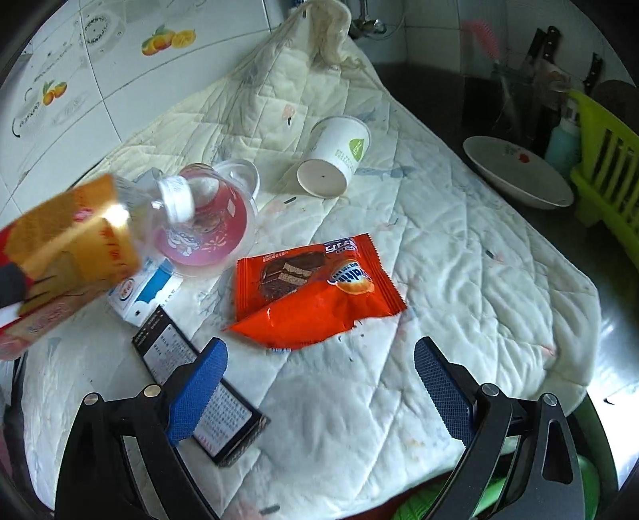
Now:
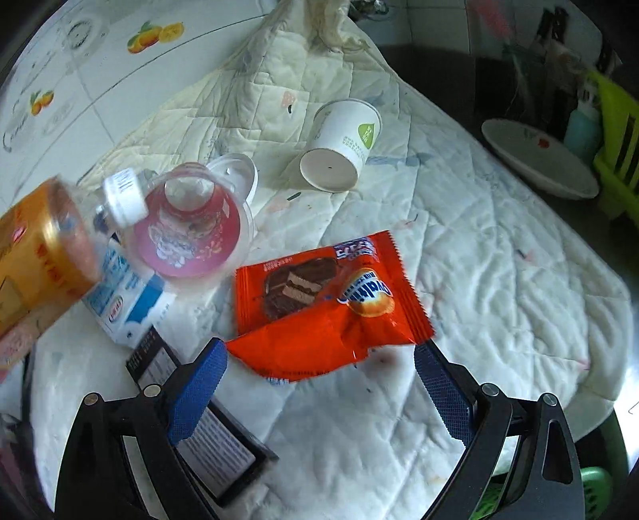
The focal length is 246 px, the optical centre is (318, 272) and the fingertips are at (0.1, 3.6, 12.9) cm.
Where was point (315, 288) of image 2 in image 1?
[307, 274]
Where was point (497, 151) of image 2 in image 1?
[476, 166]
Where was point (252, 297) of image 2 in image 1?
[251, 282]
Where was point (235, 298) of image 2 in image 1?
[236, 284]
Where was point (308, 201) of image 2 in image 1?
[303, 204]
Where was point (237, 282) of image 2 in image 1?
[237, 270]
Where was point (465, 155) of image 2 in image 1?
[445, 168]
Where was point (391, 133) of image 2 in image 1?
[379, 147]
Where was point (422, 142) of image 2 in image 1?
[407, 156]
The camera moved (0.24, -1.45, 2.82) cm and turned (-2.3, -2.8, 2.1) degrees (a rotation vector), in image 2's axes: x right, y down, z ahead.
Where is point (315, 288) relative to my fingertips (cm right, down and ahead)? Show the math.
Same point in image 1: (307, 274)
Lens distortion: small
With the camera's turn undone = (307, 274) rotated by (2.3, 2.8, -2.1) degrees = (319, 264)
Disparity in y = 264 − 288 = -24 px
Pixels from centre = 264 − 272 = -8 px
Depth = (focal length × move down − pixels from centre × move ahead) / disparity = (246 × (-1.45) − (-8) × 2.82) / (-24) = (-356.7 − (-22.56)) / (-24) = -334.14 / (-24) = 13.9 cm
Right of the camera = (x − centre x) × depth / focal length = (315 − 318) × 13.9 / 246 = -0.2 cm
Down from the camera = (y − centre y) × depth / focal length = (288 − 272) × 13.9 / 246 = 0.9 cm
From the fingertips = (right, down, depth) − fingertips = (-0.2, 0.9, 13.9) − (0.1, 3.6, 12.9) = (-0.3, -2.7, 1.0) cm
Between the fingers? no
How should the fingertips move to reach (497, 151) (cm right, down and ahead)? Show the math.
Same point in image 1: (476, 166)
Lens distortion: too large to triangulate
Estimated depth ≈ 19.3 cm
Right of the camera ≈ 19.6 cm
Down from the camera ≈ -13.3 cm
From the fingertips = (right, down, depth) − fingertips = (19.6, -13.3, 19.3) − (0.1, 3.6, 12.9) = (19.5, -16.9, 6.4) cm
Between the fingers? no
